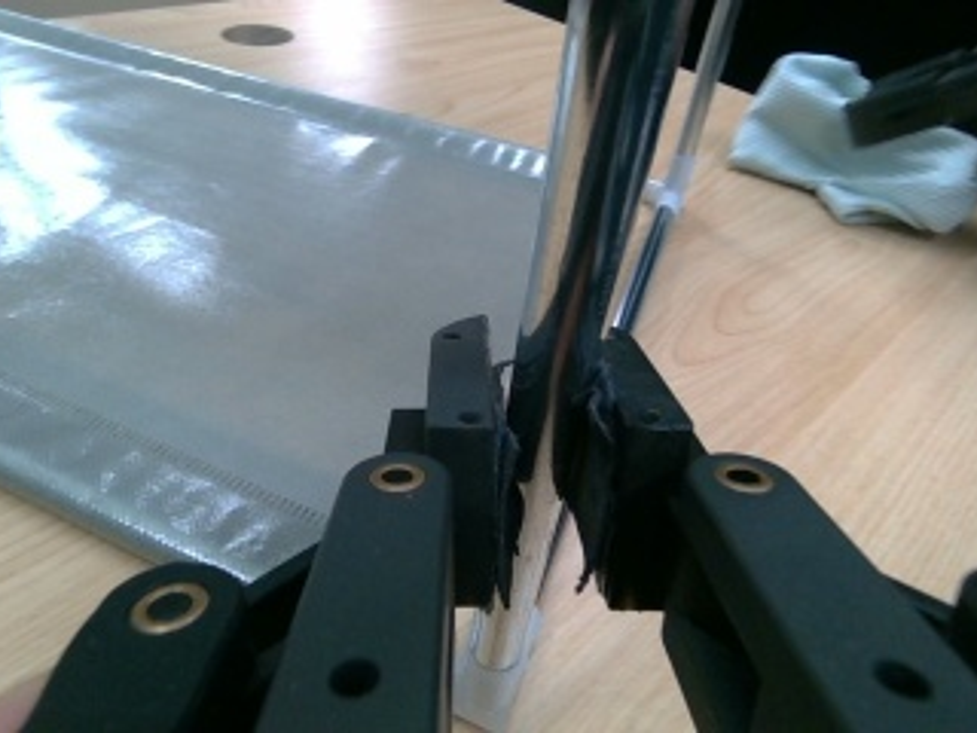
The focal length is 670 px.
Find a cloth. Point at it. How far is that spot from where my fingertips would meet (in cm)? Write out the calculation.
Where the fingertips would meet: at (519, 378), depth ≈ 11.2 cm
Cloth: at (850, 145), depth ≈ 34.2 cm
Forward = object depth - fingertip depth = 34.2 - 11.2 = 23.0 cm
Right of the fingertips ≈ 19.2 cm
Down from the fingertips ≈ -11.7 cm
Distance = √(forward² + right² + down²) = √(23.0² + 19.2² + (-11.7)²) = 32.2 cm
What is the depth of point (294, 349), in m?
0.223
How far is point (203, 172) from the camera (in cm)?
30.6
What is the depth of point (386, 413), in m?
0.206
